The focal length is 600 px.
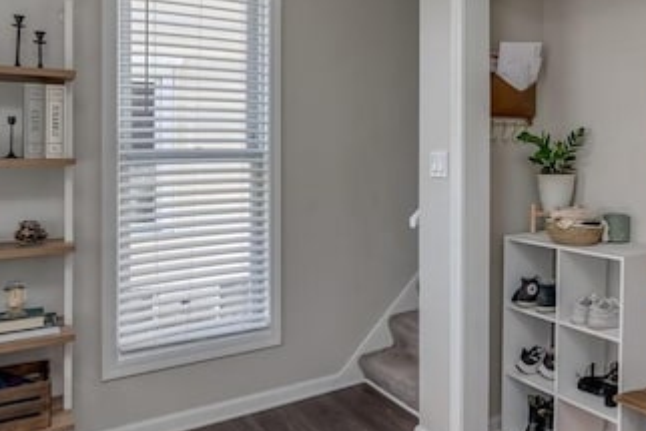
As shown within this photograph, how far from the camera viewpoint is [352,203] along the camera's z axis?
3652mm

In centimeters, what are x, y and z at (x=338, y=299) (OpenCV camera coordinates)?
(11, 50, 367)

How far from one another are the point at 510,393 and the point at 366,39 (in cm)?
217

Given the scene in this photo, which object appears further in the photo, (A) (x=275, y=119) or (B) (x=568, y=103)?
(A) (x=275, y=119)

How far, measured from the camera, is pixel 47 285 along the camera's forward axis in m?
2.97

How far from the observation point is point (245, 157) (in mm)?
3323

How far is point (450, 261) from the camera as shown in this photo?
2.67 metres

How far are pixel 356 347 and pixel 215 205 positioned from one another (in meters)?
1.25

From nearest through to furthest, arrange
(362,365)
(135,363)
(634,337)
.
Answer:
(634,337)
(135,363)
(362,365)

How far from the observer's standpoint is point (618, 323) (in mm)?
2317

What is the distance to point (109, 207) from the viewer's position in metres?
3.03

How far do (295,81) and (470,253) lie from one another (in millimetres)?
1480

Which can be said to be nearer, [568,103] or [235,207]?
[568,103]

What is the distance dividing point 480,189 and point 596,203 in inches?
23.4

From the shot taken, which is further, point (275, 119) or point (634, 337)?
point (275, 119)

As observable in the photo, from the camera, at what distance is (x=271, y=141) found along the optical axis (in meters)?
3.38

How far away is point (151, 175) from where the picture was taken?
10.3ft

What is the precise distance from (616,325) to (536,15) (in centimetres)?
155

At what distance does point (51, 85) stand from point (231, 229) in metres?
1.11

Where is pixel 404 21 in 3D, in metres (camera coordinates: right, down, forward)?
(0.52, -1.25, 3.68)

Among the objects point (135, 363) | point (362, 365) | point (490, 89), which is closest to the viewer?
point (490, 89)

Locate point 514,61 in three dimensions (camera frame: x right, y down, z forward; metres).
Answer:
(0.92, -0.74, 2.70)

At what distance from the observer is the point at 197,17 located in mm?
3133
